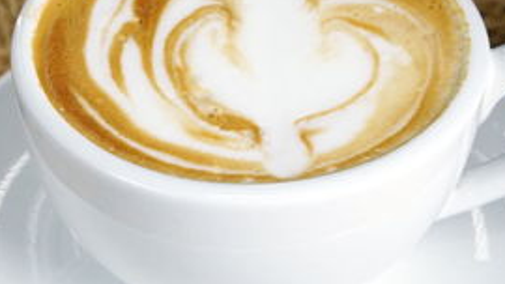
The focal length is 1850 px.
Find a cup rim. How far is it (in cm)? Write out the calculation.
Location: (236, 191)
Endpoints: (12, 75), (483, 83)
Apparent span = sqrt((483 - 12)^2 + (83 - 75)^2) = 471 px
Actual span: about 9.4 cm
Depth = focal length * actual span / apparent span = 1850 * 9.4 / 471 = 36.9 cm
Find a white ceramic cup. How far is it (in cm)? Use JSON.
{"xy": [298, 213], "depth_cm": 35.6}
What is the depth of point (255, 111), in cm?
37.2
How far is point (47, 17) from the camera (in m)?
0.395
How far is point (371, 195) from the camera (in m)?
0.360
